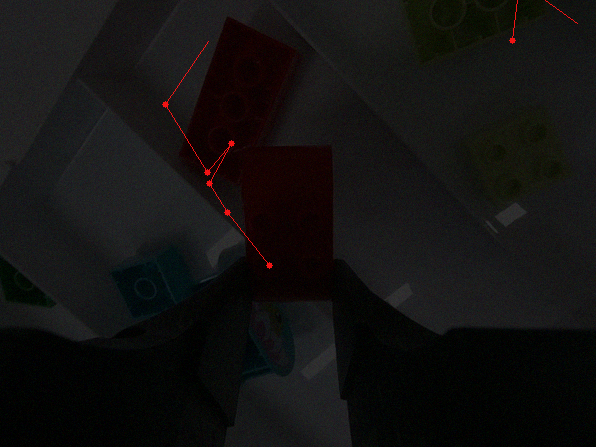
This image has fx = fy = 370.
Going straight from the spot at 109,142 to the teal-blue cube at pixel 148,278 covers 3 in.
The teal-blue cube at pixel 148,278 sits 8 in from the camera.
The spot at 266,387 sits 9 in from the camera.
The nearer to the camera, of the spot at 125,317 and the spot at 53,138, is the spot at 53,138.
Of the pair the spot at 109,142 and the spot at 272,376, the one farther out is the spot at 272,376.
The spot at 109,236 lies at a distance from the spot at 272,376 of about 5 in.
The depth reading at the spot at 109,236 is 8 in.
